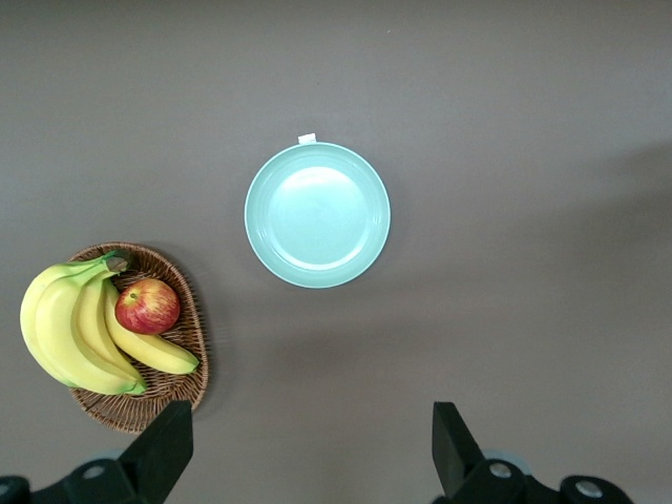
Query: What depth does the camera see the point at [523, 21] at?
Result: It's about 54.3cm away.
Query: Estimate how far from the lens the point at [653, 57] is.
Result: Maybe 55.1cm.
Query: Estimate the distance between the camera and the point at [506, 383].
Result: It's about 60.9cm away.
